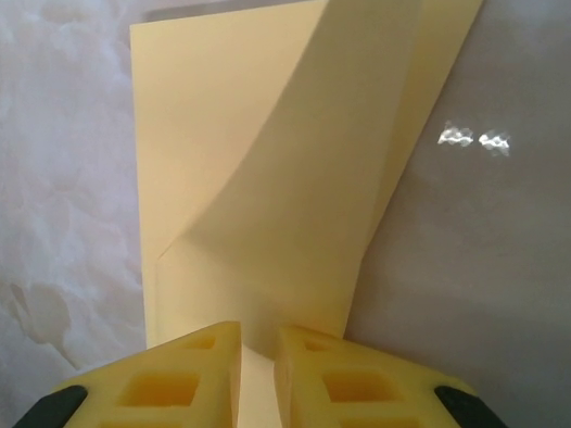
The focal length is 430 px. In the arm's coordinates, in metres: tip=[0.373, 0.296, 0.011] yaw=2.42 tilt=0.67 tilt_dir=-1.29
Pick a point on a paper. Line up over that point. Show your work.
Paper: at (280, 115)
Where the gripper would land: (269, 337)
Error right in the image ≈ 0.005 m
Error up in the image ≈ 0.049 m
Image right, in the arm's axes = (cos(yaw), sin(yaw)) = (cos(2.42), sin(2.42)) = (-0.751, 0.661)
Image up, in the arm's axes = (-sin(yaw), cos(yaw)) = (-0.661, -0.751)
Move = error right × image right + error up × image up = 0.005 × (-0.751, 0.661) + 0.049 × (-0.661, -0.751) = (-0.036, -0.033) m
Goal = tip + move = (0.373, 0.296) + (-0.036, -0.033) = (0.337, 0.263) m
Distance to move = √((-0.036)² + (-0.033)²) = 0.049 m
Already lined up (within 0.02 m)? 0.049 ≥ 0.02, so no
